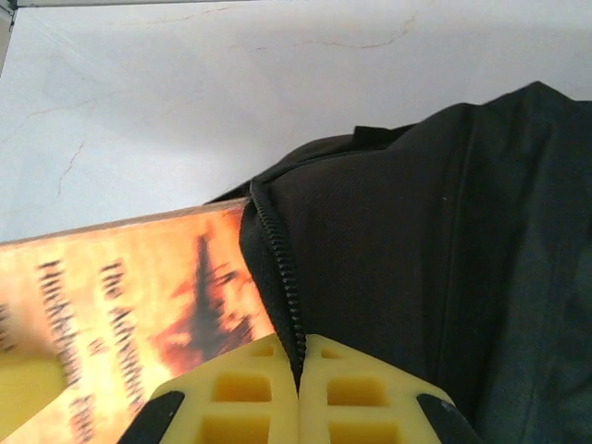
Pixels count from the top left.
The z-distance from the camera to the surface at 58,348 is 15.9 cm.
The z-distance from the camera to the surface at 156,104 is 50.9 cm.
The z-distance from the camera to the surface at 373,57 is 43.5 cm.
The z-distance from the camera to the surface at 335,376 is 7.1 cm.
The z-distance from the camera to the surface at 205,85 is 49.2 cm.
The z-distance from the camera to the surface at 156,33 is 52.8 cm.
